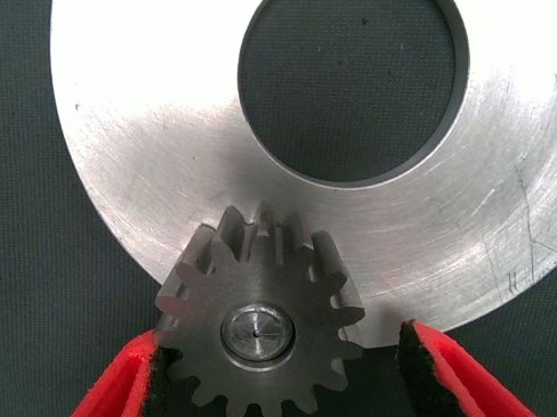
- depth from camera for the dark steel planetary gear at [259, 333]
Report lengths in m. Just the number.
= 0.084
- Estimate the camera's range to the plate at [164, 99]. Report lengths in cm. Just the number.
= 10.3
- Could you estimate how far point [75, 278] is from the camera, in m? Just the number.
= 0.118
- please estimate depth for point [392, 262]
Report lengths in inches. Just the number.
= 4.5
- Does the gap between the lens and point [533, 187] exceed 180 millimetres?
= no
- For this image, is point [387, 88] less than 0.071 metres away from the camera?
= no
